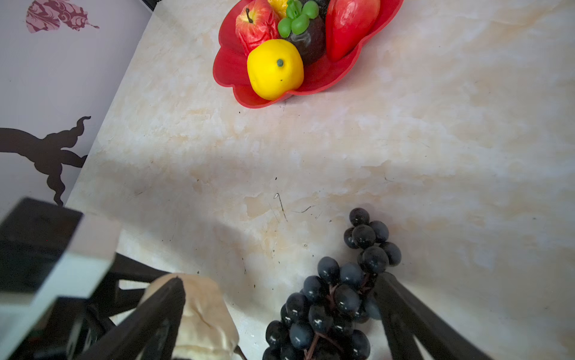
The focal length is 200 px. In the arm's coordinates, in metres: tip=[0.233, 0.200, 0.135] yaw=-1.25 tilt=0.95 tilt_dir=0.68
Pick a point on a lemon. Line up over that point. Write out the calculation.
Lemon: at (274, 60)
Where the gripper would land: (326, 278)
Offset right in the image ≈ -0.026 m
Offset up in the image ≈ 0.193 m
Image right, in the arm's axes = (cos(yaw), sin(yaw)) = (cos(-1.25), sin(-1.25)) = (0.315, -0.949)
Image up, in the arm's axes = (-sin(yaw), cos(yaw)) = (0.949, 0.315)
Move = offset right * image right + offset up * image up = -0.026 * (0.315, -0.949) + 0.193 * (0.949, 0.315) = (0.175, 0.085) m
New position = tip + move = (0.233, 0.200) + (0.175, 0.085) = (0.408, 0.285) m
Distance to move = sqrt(0.175^2 + 0.085^2) = 0.195 m
Lined up before the move (within 0.02 m)? 0.195 >= 0.02, so no
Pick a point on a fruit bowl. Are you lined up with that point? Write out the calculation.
Fruit bowl: at (228, 58)
Where the gripper would land: (326, 278)
Offset right in the image ≈ -0.123 m
Offset up in the image ≈ 0.279 m
Image right, in the arm's axes = (cos(yaw), sin(yaw)) = (cos(-1.25), sin(-1.25)) = (0.315, -0.949)
Image up, in the arm's axes = (-sin(yaw), cos(yaw)) = (0.949, 0.315)
Move = offset right * image right + offset up * image up = -0.123 * (0.315, -0.949) + 0.279 * (0.949, 0.315) = (0.226, 0.205) m
New position = tip + move = (0.233, 0.200) + (0.226, 0.205) = (0.459, 0.405) m
Distance to move = sqrt(0.226^2 + 0.205^2) = 0.305 m
Lined up (within 0.02 m)? 0.305 >= 0.02, so no
